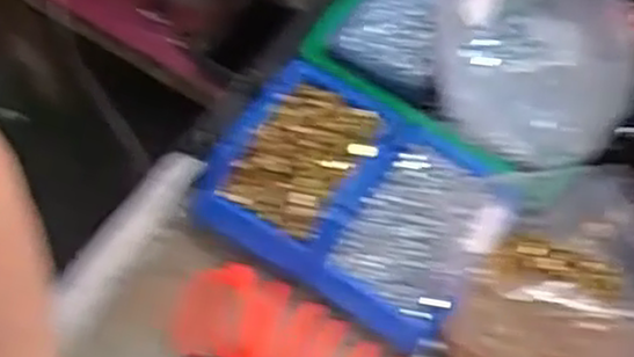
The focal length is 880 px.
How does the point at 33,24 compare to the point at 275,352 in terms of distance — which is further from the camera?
the point at 33,24

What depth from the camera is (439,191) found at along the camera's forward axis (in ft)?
2.279

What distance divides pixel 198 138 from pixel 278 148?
5.49 inches

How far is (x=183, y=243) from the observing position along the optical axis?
723 millimetres

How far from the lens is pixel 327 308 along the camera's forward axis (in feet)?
2.167

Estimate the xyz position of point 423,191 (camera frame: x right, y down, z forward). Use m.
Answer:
(0.084, 0.011, 0.696)

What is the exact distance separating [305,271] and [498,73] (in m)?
0.226

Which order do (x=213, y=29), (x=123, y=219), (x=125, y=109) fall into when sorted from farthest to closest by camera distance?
1. (x=125, y=109)
2. (x=213, y=29)
3. (x=123, y=219)

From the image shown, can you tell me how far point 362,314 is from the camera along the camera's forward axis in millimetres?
675

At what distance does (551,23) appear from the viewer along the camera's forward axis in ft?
2.545

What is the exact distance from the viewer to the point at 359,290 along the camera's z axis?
675mm

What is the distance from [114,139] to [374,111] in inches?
33.13

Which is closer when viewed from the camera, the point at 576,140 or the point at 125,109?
the point at 576,140

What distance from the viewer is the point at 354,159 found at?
27.62 inches

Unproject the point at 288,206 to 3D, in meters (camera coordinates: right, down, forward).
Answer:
(-0.023, 0.022, 0.690)

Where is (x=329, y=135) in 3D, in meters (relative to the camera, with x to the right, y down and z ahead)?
(0.010, -0.035, 0.705)

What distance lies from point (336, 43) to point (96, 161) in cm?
84.7

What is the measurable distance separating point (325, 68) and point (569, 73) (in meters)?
0.197

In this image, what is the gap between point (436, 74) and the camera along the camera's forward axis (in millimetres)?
725

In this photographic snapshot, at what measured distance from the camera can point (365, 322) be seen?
0.674 m

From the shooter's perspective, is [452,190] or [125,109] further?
[125,109]

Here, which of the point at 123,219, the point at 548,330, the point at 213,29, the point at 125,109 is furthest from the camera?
the point at 125,109

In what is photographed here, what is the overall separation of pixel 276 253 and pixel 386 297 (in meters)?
0.093
